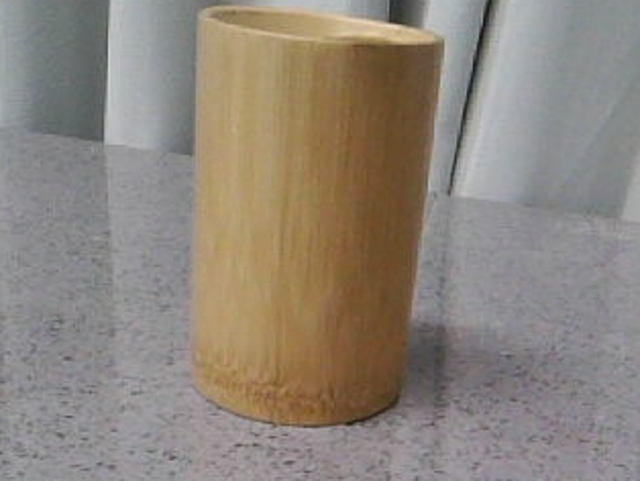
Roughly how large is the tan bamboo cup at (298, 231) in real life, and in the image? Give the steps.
True size ~ 14.7 cm
Opposite edges: (277, 420), (323, 15)
Size in the image = sqrt((323 - 277)**2 + (420 - 15)**2) = 408 px
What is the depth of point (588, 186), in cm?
69.1
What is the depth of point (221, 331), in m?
0.336
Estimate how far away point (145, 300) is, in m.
0.437
